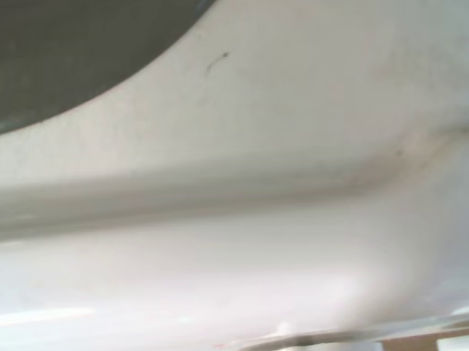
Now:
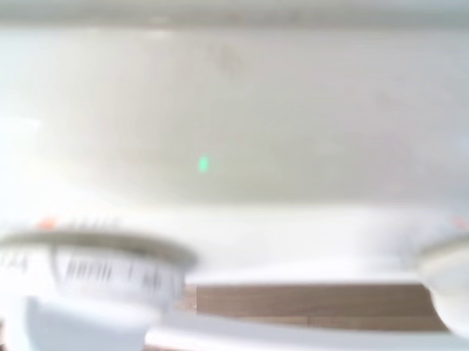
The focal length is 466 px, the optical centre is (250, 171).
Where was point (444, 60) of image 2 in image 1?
[75, 267]
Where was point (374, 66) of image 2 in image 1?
[12, 280]
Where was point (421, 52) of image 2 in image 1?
[52, 263]
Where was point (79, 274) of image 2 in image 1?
out of view
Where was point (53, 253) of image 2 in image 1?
out of view
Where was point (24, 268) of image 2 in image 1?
out of view
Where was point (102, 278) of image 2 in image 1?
out of view
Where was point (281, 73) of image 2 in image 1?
out of view
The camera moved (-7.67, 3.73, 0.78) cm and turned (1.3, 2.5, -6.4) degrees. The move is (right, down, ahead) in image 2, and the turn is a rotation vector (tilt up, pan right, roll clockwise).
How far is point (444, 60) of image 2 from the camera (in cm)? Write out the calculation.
Same point in image 1: (75, 267)
Lens distortion: small
Corrected for the turn = (75, 267) rotated by (-1.3, -2.5, 6.4) degrees = (40, 258)
Disparity in x = 40 - 444 = -404 px
Pixels from centre = 40 - 250 = -210 px
Depth = (focal length * move right - pixels from centre * move ahead) / disparity = (466 * (-7.67) - (-210) * 0.78) / (-404) = (-3574.22 - (-163.8)) / (-404) = -3410.42 / (-404) = 8.4 cm
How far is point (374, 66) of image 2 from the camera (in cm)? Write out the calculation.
Same point in image 1: (12, 280)
Lens distortion: small
Corrected for the turn = (12, 280) rotated by (-1.3, -2.5, 6.4) degrees = (-27, 265)
Disparity in x = -27 - 374 = -401 px
Pixels from centre = -27 - 250 = -277 px
Depth = (focal length * move right - pixels from centre * move ahead) / disparity = (466 * (-7.67) - (-277) * 0.78) / (-401) = (-3574.22 - (-216.06)) / (-401) = -3358.16 / (-401) = 8.4 cm
